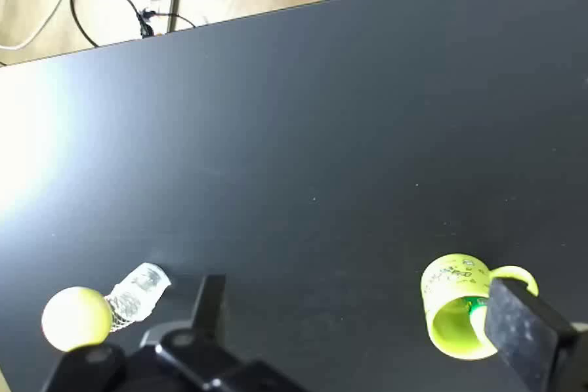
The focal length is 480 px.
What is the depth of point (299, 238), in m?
0.618
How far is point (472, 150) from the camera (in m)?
0.536
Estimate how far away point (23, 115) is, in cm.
62.3
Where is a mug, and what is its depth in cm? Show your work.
Position in the image: (453, 280)
Edges: (461, 359), (485, 264)
Apparent size = sqrt((485 - 461)**2 + (359 - 264)**2) = 98 px
Actual size ~ 11.4 cm
Distance = focal length * actual size / apparent size = 480 * 11.4 / 98 = 55.8 cm
